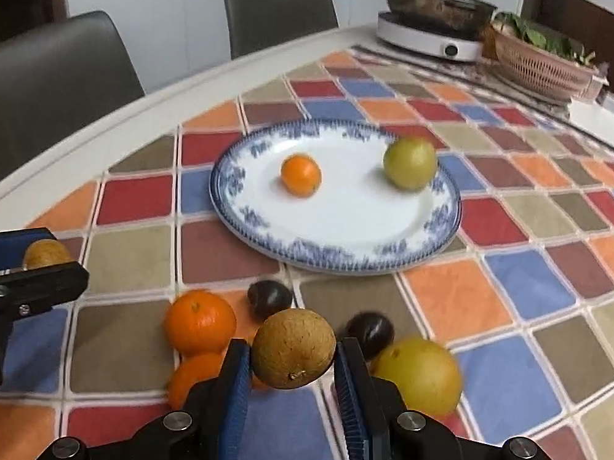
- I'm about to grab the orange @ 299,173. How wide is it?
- 3.2 cm or so.
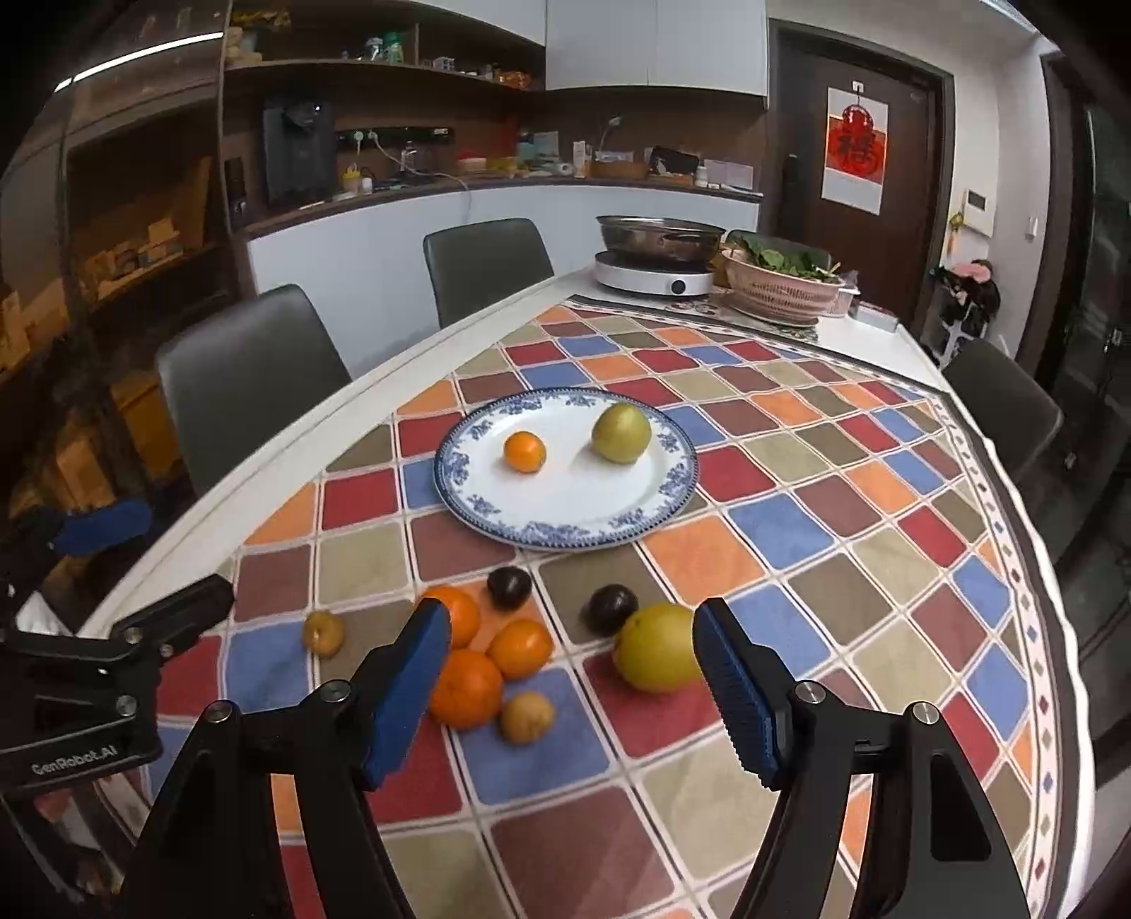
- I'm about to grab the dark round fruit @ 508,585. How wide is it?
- 2.6 cm or so.
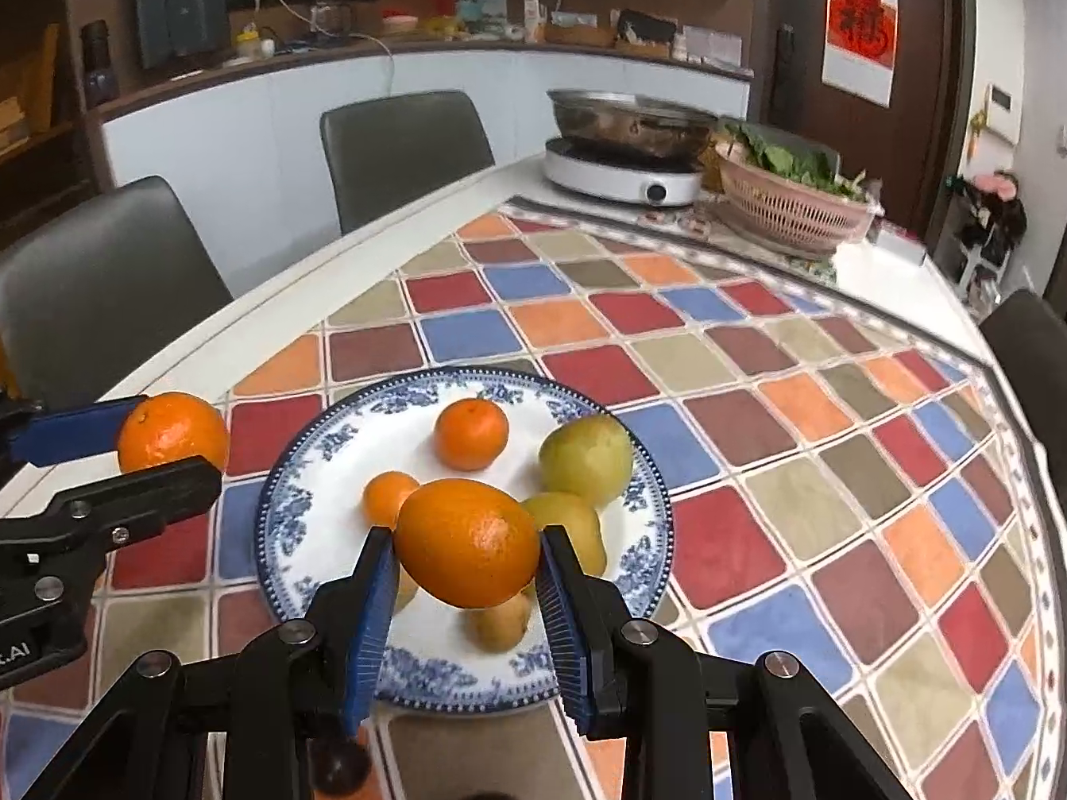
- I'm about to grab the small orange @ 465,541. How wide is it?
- 3.3 cm or so.
